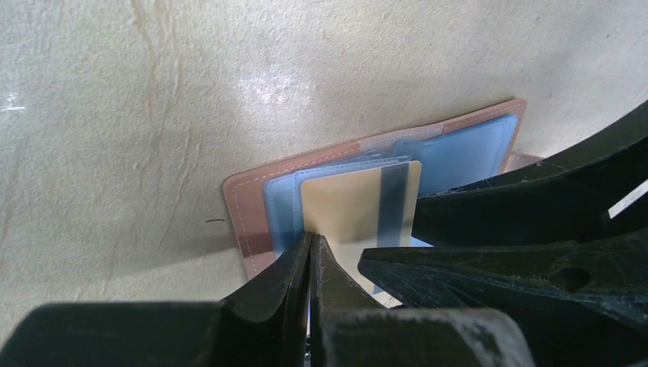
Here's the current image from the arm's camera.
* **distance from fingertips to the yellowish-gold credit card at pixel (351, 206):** 2.4 cm
